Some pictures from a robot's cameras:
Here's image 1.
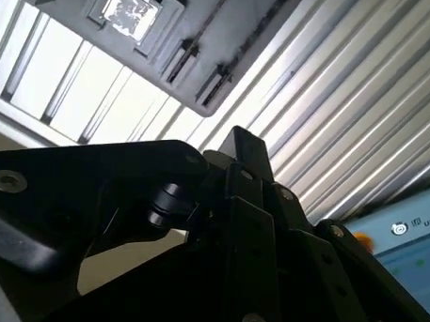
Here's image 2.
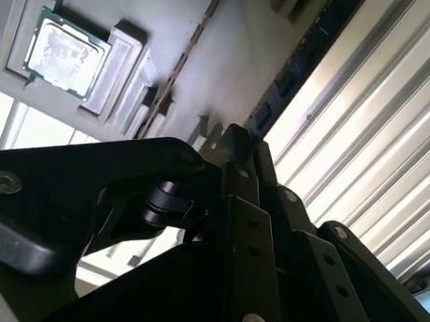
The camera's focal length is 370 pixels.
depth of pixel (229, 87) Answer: Roughly 21.8 cm.
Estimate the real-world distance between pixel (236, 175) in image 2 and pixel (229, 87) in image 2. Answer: Close to 11.6 cm.
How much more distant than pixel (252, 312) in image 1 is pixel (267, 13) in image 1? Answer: Something like 23.5 cm.
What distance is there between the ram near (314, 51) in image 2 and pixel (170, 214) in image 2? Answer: Looks like 7.5 cm.
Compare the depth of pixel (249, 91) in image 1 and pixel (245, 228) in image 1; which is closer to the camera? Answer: Closer: pixel (245, 228) in image 1
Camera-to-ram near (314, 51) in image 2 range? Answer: Looks like 12.9 cm.
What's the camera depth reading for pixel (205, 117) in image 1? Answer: 35.0 cm, roughly.
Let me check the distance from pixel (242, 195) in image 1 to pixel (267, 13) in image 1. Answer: Approximately 23.9 cm.
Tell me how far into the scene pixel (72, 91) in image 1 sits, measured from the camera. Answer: 35.0 cm, roughly.
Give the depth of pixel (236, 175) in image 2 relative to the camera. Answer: 11.1 cm from the camera.
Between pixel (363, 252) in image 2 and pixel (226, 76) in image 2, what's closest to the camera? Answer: Pixel (363, 252) in image 2, by the look of it.
